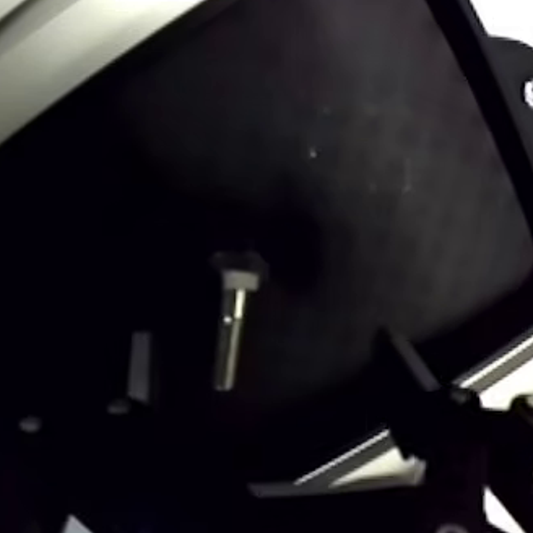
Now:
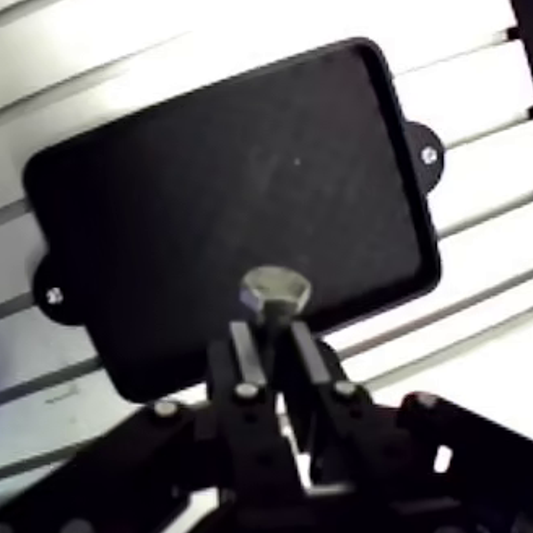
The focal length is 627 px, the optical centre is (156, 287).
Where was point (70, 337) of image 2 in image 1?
hidden
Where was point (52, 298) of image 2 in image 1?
out of view
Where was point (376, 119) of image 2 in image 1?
[433, 43]
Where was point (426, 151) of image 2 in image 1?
[529, 87]
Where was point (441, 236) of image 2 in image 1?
out of view
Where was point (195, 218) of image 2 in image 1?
[159, 285]
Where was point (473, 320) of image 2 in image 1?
out of view
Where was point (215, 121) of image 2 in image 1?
[149, 116]
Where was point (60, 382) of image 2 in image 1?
hidden
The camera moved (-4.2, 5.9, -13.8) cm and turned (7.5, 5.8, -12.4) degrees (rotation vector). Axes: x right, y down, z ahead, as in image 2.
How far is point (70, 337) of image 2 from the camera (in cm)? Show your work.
In image 1: hidden, so can't triangulate
Depth ≈ 35.5 cm
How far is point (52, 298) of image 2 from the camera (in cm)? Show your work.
In image 1: out of view, so can't triangulate
Depth ≈ 33.7 cm
